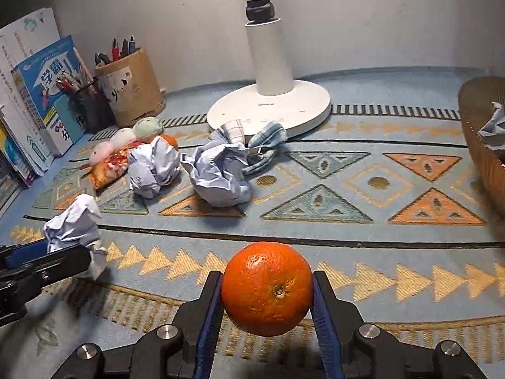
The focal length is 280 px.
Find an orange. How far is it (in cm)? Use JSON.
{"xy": [267, 286], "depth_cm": 10.1}
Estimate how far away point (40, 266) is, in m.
0.12
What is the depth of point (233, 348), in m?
0.15
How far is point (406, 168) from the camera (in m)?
0.23
